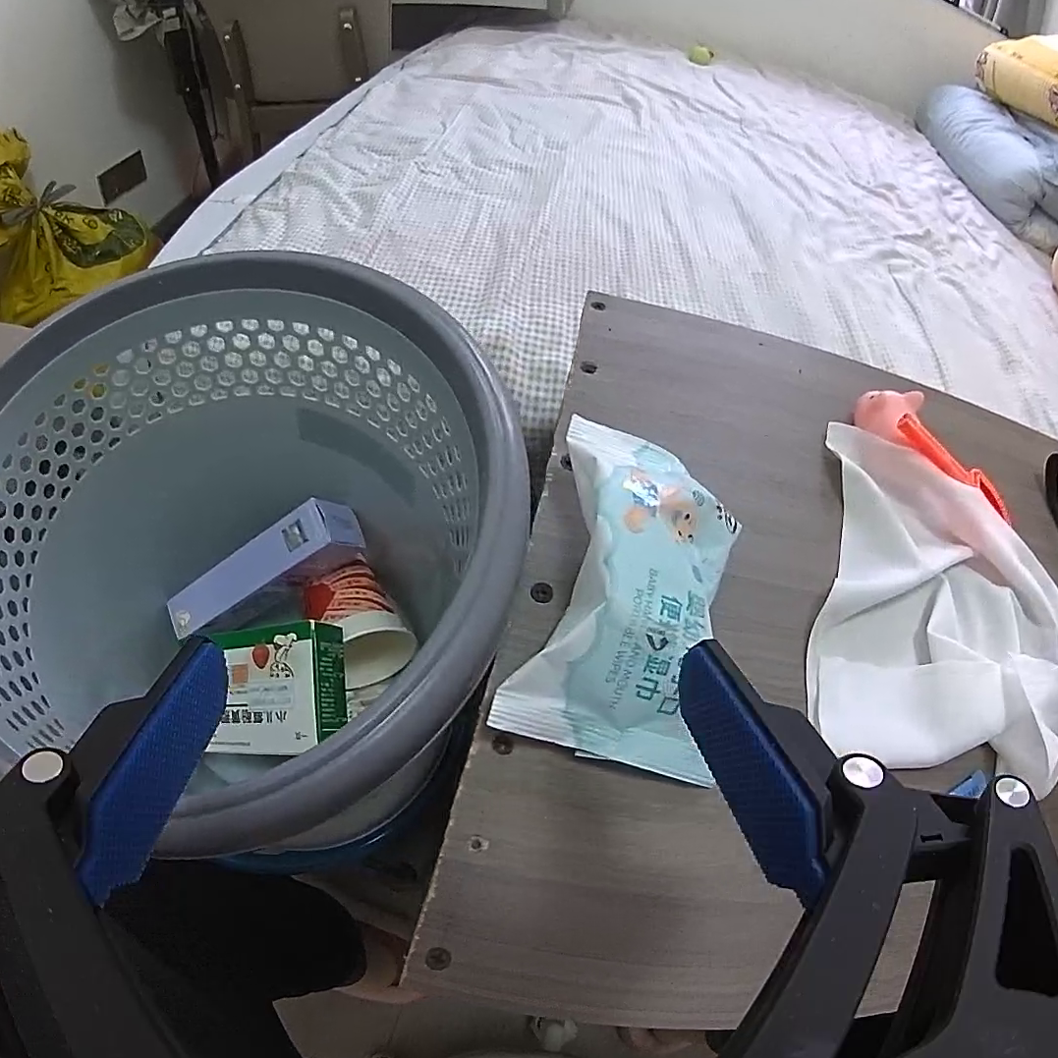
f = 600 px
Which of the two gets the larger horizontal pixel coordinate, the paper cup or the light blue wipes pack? the light blue wipes pack
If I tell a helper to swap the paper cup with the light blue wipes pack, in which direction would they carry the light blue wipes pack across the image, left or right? left
